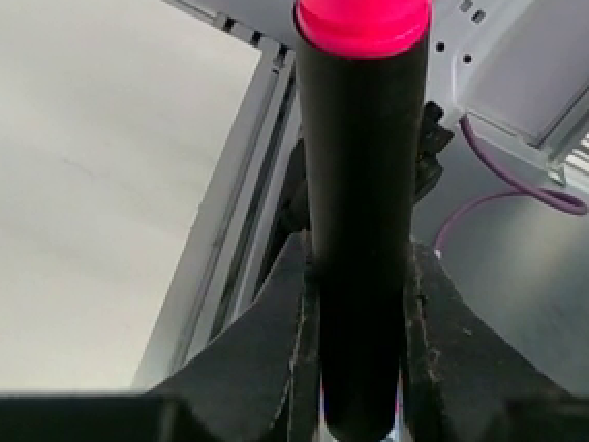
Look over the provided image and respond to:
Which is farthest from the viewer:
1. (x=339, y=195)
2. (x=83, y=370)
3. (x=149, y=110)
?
(x=149, y=110)

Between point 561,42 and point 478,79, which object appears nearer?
point 478,79

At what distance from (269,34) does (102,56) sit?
0.253 m

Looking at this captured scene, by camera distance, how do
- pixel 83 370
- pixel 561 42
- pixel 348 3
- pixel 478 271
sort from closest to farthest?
pixel 348 3
pixel 83 370
pixel 478 271
pixel 561 42

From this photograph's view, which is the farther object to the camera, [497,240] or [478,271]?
[497,240]

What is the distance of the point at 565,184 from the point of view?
852 millimetres

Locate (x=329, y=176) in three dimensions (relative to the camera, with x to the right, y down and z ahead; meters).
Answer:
(0.005, -0.006, 0.104)

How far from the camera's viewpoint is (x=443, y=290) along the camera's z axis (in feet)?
0.376

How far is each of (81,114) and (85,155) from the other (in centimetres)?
4.2

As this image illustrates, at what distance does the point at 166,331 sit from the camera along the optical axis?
0.503m

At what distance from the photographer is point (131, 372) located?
47.1 centimetres

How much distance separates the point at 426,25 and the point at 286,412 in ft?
0.151

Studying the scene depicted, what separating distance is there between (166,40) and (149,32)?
0.016 m

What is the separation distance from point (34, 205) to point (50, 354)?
0.107 m

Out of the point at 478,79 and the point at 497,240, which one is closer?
the point at 478,79

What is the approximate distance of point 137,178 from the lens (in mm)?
575

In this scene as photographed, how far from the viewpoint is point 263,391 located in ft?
0.266

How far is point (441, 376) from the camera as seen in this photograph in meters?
0.085

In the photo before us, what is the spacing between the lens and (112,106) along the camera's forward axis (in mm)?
615

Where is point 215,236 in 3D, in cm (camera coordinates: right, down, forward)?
(-5.4, 1.0, 57.7)

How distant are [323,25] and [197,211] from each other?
499 millimetres

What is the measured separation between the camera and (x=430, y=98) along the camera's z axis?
0.490 m

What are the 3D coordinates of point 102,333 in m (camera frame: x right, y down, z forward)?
(-0.108, 0.063, 0.479)
